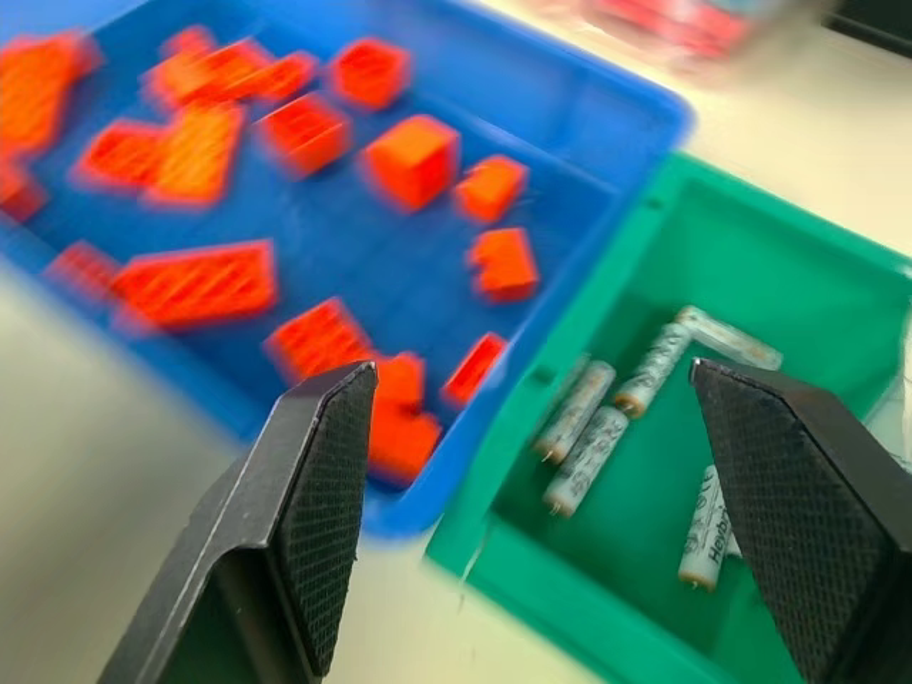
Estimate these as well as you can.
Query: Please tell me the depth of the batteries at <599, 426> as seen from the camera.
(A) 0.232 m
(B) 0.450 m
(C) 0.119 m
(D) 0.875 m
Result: A
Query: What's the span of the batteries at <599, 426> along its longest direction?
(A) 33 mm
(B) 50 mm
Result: B
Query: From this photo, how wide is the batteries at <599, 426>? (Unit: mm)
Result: 14 mm
